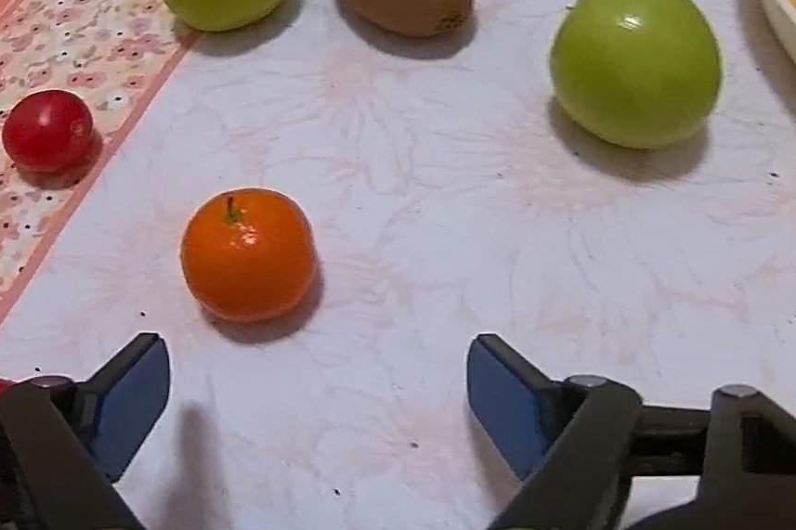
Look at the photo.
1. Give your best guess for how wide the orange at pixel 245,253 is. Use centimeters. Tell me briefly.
Just about 3.7 cm.
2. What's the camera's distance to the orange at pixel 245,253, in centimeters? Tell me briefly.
Depth: 17.9 cm.
